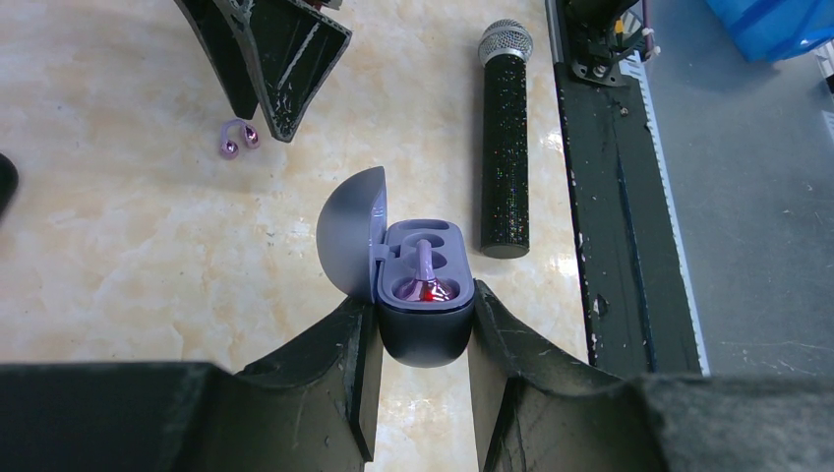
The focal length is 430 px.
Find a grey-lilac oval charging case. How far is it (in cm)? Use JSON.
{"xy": [366, 250], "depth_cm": 10.9}
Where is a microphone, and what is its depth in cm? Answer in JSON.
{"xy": [505, 48], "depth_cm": 38.8}
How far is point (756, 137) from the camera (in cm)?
54.6
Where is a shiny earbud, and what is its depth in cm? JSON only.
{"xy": [230, 147], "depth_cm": 31.2}
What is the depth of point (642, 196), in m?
0.439
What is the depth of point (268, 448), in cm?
5.4
